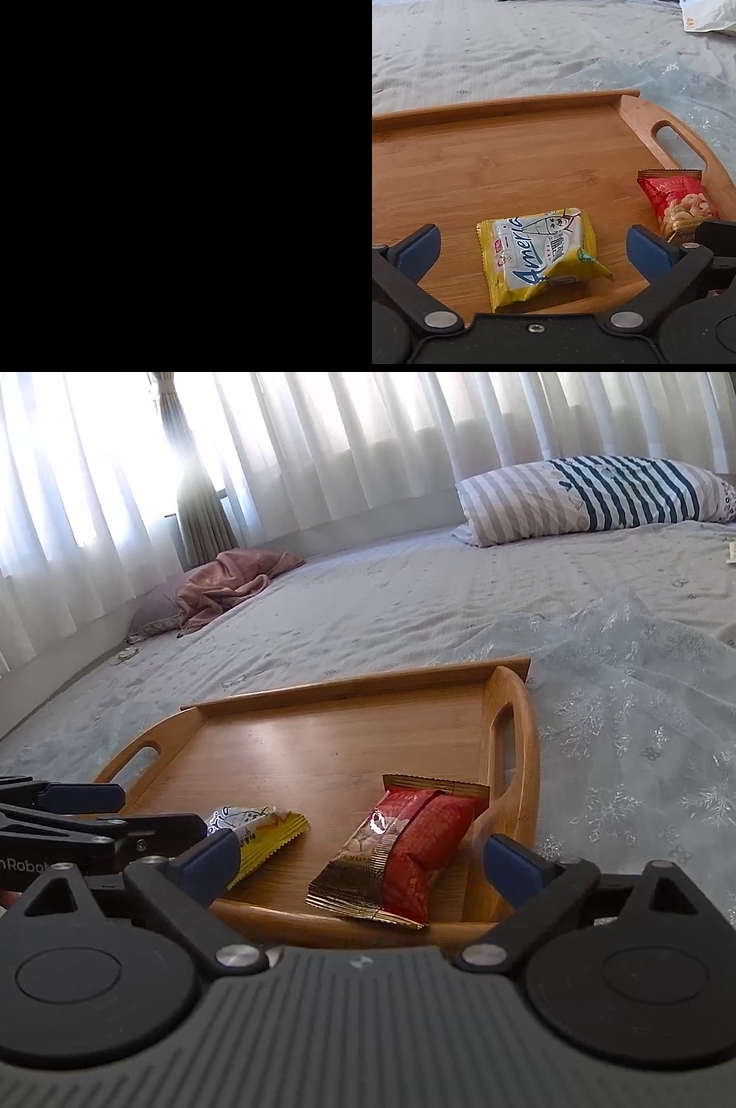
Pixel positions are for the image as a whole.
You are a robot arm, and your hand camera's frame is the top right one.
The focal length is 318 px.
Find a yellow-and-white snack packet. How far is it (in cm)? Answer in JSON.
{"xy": [538, 257], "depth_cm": 19.5}
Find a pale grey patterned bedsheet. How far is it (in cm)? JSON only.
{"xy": [452, 53], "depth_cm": 53.1}
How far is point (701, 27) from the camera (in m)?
0.82
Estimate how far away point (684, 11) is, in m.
1.02
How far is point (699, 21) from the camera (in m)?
0.86
